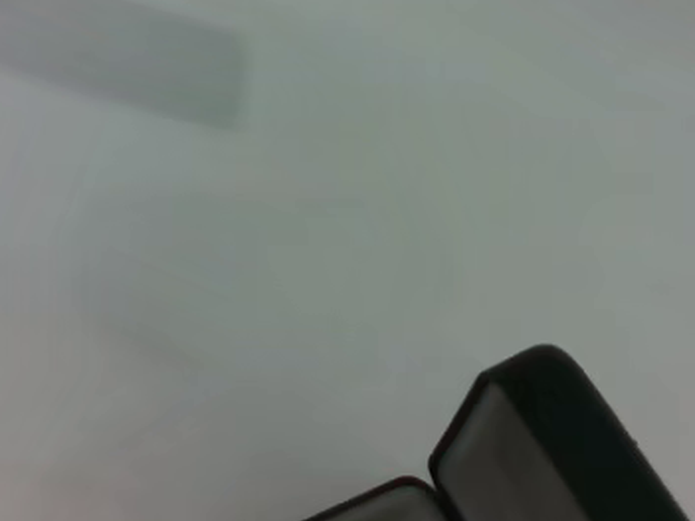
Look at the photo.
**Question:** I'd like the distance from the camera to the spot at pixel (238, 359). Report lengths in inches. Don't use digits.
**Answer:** fourteen inches

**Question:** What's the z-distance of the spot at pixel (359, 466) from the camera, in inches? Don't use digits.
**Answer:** fourteen inches

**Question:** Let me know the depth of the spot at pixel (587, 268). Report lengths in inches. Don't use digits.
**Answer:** eighteen inches

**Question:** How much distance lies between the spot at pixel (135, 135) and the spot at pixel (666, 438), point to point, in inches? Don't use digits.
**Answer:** eight inches

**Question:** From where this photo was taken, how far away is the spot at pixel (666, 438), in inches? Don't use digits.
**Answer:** seventeen inches

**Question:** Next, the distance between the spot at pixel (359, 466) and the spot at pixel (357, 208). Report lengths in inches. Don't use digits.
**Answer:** four inches

